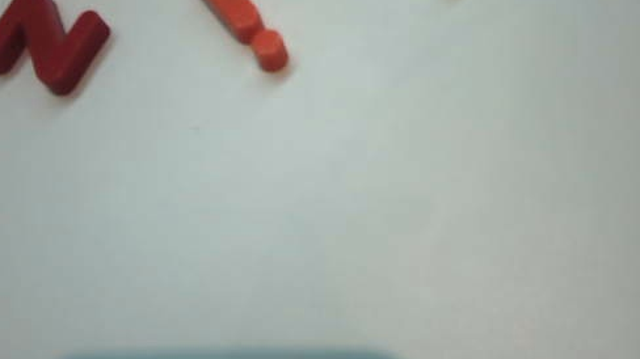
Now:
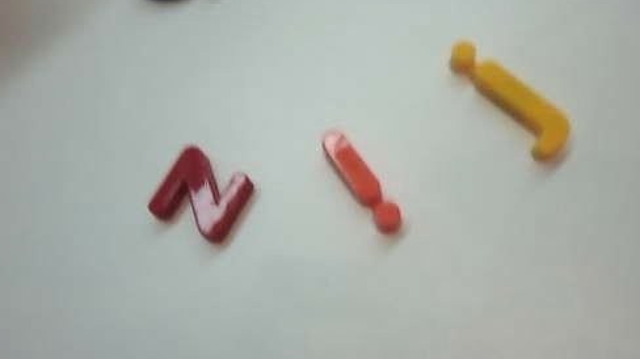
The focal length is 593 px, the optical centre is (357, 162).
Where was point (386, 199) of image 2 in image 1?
[267, 29]
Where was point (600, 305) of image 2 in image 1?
[518, 132]
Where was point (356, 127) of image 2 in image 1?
out of view
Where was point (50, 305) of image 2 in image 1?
out of view
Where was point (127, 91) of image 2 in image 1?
out of view
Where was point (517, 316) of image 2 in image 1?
[423, 151]
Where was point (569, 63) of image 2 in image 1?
out of view
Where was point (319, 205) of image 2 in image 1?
[189, 45]
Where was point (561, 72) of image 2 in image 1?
out of view
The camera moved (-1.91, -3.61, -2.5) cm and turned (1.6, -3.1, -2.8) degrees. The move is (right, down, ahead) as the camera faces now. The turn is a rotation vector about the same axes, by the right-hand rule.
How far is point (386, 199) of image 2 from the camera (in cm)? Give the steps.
In image 1: (267, 29)
Lens distortion: small
Without the rotation = (267, 29) rotated by (-1.6, 3.1, 2.8) degrees = (306, 44)
Shift in y = 44 − 199 = -155 px
Pixels from centre = 44 − 162 = -118 px
Depth = (focal length × move down − pixels from centre × move ahead) ÷ shift = (593 × (-3.61) − (-118) × (-2.5)) ÷ (-155) = (-2140.73 − 295) ÷ (-155) = -2435.73 ÷ (-155) = 15.7 cm
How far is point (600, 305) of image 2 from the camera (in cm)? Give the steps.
In image 1: (518, 132)
Lens distortion: small
Without the rotation = (518, 132) rotated by (-1.6, 3.1, 2.8) degrees = (554, 157)
Shift in y = 157 − 305 = -148 px
Pixels from centre = 157 − 162 = -5 px
Depth = (focal length × move down − pixels from centre × move ahead) ÷ shift = (593 × (-3.61) − (-5) × (-2.5)) ÷ (-148) = (-2140.73 − 12.5) ÷ (-148) = -2153.23 ÷ (-148) = 14.5 cm
